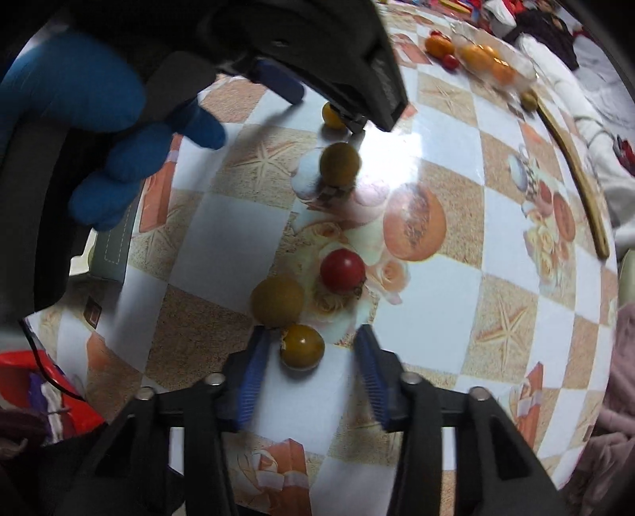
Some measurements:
How far should the jaws open to grab the red tomato?
Answer: 2.3 centimetres
Camera-to-red tomato range?
Answer: 11.4 centimetres
I'd like the distance from the camera to the olive-coloured fruit.
Answer: 10.9 centimetres
Measure how far the olive-coloured fruit at [278, 301] and the red tomato at [342, 271] are from each other.
Answer: 3.3 centimetres
